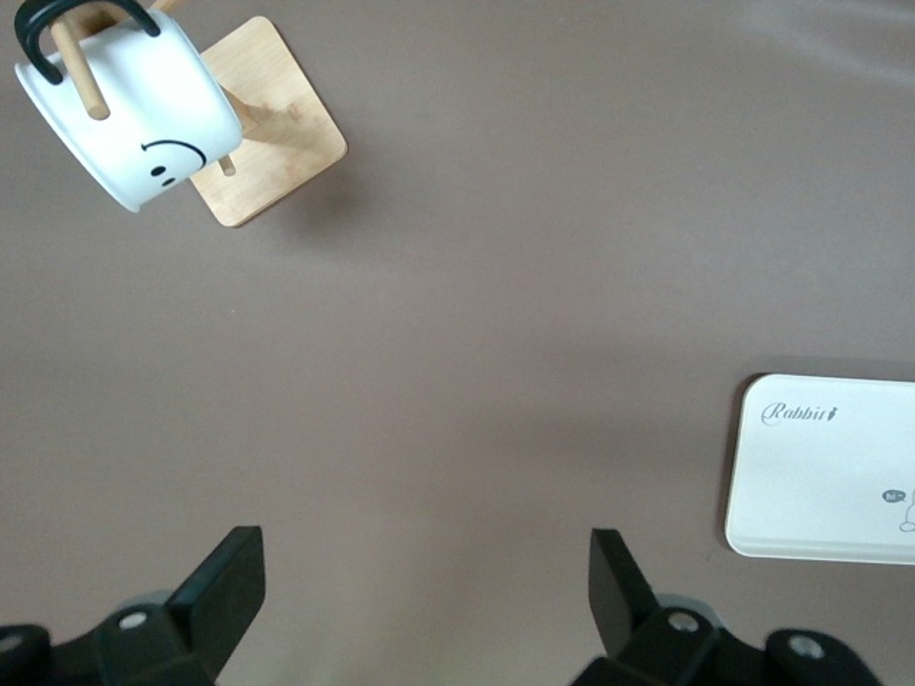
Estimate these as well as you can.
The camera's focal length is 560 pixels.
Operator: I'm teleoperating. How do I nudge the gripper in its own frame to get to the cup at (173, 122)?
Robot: left 156mm, then up 179mm, then forward 167mm
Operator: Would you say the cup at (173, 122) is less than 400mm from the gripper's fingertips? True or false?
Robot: true
